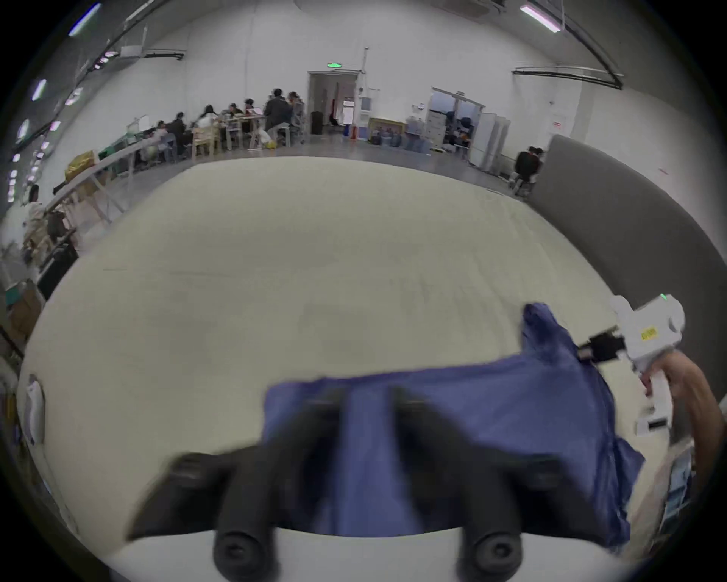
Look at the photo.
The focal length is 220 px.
Straight-line distance, the surface at 388,213 to the surface at 354,279: 26.2 centimeters.
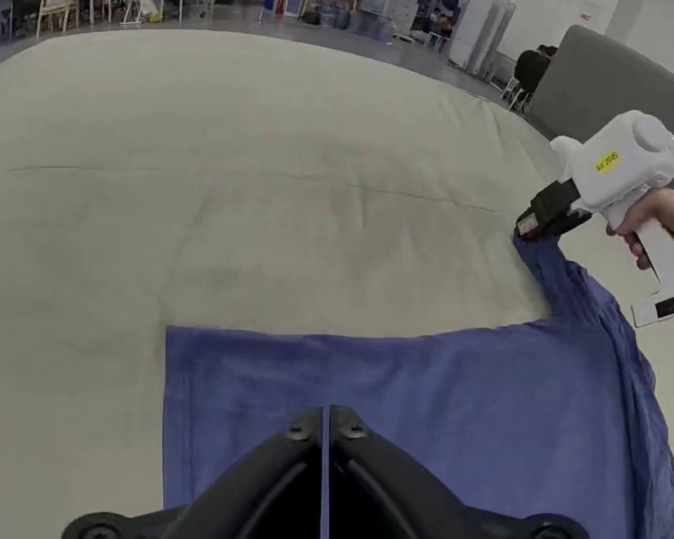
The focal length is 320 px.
Straight-line distance, the surface at 439,228 to the surface at 284,89: 39.8 centimeters.
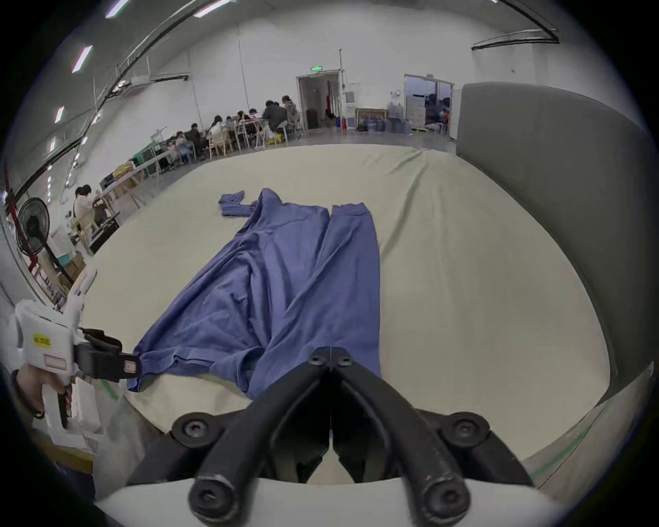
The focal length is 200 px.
Straight-line distance, the surface at 228,370 to the surface at 194,202: 72.8 centimeters.
